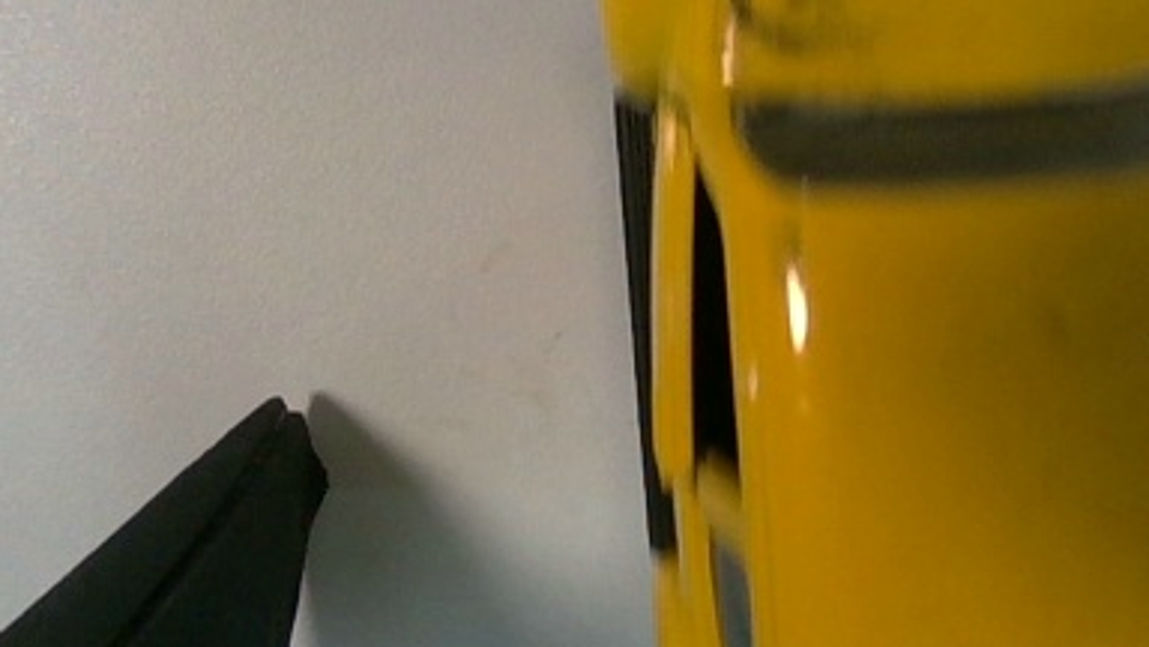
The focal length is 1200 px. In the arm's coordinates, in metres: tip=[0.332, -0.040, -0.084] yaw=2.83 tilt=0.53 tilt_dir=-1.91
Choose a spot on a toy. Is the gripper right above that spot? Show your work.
Toy: pixel (961, 292)
Going straight down, the gripper lands at: (728, 422)
Error right in the picture ≈ 0.010 m
Error up in the picture ≈ 0.015 m
Picture right, in the arm's axes = (cos(yaw), sin(yaw)) = (cos(2.83), sin(2.83)) = (-0.952, 0.307)
Picture up, in the arm's axes = (-sin(yaw), cos(yaw)) = (-0.307, -0.952)
Move = error right × picture right + error up × picture up = 0.010 × (-0.952, 0.307) + 0.015 × (-0.307, -0.952) = (-0.014, -0.011) m
Target = tip + move = (0.332, -0.040) + (-0.014, -0.011) = (0.318, -0.051) m
Distance to move = √((-0.014)² + (-0.011)²) = 0.018 m
Lined up (within 0.02 m)? 0.018 < 0.02, so yes
